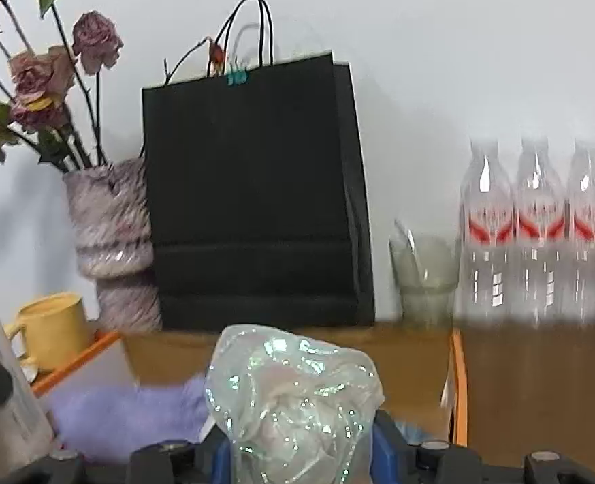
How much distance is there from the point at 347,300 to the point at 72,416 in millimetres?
316

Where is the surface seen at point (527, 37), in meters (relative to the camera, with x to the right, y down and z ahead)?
(0.277, -0.259, 0.542)

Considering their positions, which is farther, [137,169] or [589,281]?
[137,169]

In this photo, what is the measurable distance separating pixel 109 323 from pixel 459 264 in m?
0.474

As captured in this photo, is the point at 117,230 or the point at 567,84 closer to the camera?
the point at 567,84

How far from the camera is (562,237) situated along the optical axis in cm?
53.1

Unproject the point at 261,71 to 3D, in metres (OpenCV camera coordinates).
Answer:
(-0.041, -0.191, 0.544)

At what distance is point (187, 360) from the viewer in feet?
1.556

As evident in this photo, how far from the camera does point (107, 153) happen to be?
749mm

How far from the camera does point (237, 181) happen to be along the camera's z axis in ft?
1.878

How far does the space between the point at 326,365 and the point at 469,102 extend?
0.535 meters

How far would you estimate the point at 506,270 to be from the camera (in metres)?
0.566

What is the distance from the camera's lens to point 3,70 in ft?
2.539

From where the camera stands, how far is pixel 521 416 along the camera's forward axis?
385 mm

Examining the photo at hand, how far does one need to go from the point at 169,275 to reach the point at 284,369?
514 millimetres

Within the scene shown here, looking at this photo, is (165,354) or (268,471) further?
(165,354)

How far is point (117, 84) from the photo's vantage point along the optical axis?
0.720 meters

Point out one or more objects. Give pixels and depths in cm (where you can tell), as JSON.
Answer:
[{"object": "crumpled iridescent plastic bag", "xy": [297, 412], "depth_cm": 12.1}, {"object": "glass", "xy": [427, 275]}]
